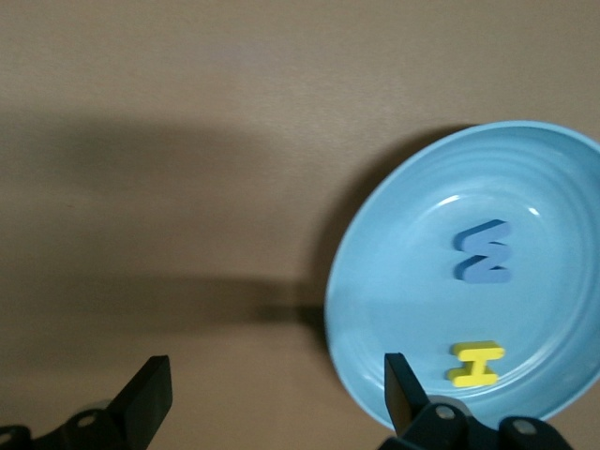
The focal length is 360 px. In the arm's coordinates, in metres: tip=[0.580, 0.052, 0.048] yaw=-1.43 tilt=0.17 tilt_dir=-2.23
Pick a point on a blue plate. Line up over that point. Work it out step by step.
Blue plate: at (394, 254)
Going straight down, the gripper lands at: (272, 306)
Gap right in the picture ≈ 0.072 m
Gap up in the picture ≈ 0.030 m
Picture right, in the arm's axes = (cos(yaw), sin(yaw)) = (cos(-1.43), sin(-1.43)) = (0.140, -0.990)
Picture up, in the arm's axes = (-sin(yaw), cos(yaw)) = (0.990, 0.140)
Move = gap right × picture right + gap up × picture up = 0.072 × (0.140, -0.990) + 0.030 × (0.990, 0.140) = (0.040, -0.067) m
Goal = tip + move = (0.580, 0.052) + (0.040, -0.067) = (0.620, -0.015) m
Distance to move = √(0.040² + (-0.067)²) = 0.078 m
Lined up already (within 0.02 m)? 0.078 ≥ 0.02, so no
